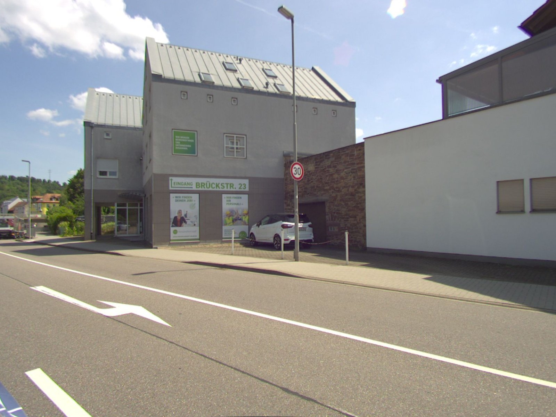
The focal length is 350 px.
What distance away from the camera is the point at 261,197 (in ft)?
64.0

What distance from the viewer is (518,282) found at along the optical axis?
787 cm

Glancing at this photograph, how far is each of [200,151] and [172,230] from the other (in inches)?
168

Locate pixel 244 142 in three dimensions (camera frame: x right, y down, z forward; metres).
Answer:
(-1.89, -3.57, 19.22)

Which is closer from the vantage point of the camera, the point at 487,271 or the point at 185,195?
the point at 487,271

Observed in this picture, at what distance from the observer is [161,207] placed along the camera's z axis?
17.2 metres

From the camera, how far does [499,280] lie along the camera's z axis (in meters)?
8.20

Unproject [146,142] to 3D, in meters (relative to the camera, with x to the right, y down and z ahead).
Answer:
(-7.95, -3.88, 20.64)

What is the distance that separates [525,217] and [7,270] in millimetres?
15389

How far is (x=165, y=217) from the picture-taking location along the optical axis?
679 inches

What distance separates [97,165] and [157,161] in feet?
36.8

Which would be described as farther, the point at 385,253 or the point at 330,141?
the point at 330,141

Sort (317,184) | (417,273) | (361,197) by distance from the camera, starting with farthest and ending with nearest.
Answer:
(317,184) → (361,197) → (417,273)

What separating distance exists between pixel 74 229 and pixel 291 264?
40.5 m

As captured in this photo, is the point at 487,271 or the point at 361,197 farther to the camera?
the point at 361,197

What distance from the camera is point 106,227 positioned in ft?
119

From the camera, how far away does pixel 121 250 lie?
17.4 metres

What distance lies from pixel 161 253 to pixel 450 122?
12491 millimetres

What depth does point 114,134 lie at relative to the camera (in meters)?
25.9

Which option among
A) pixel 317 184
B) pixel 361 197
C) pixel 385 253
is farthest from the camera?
pixel 317 184

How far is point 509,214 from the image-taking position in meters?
10.2

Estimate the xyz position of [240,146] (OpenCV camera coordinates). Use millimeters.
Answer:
(-2115, -3344, 19190)

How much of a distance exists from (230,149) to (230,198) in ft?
8.73
